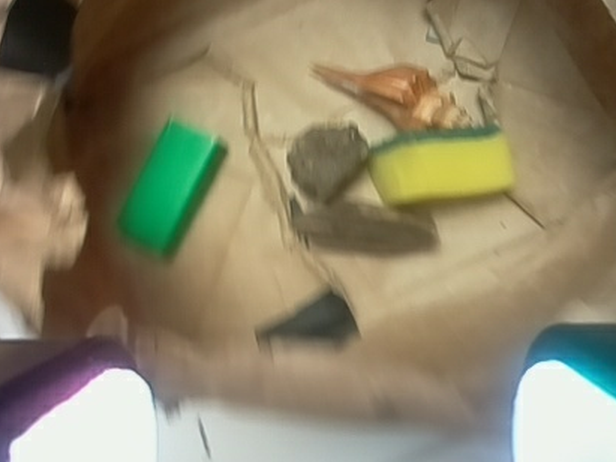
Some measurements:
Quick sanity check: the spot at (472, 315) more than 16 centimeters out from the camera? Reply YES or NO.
YES
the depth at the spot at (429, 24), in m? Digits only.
0.239
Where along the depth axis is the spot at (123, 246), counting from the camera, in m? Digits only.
0.248
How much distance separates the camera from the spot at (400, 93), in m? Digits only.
0.215
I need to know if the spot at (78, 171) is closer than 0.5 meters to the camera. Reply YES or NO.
YES
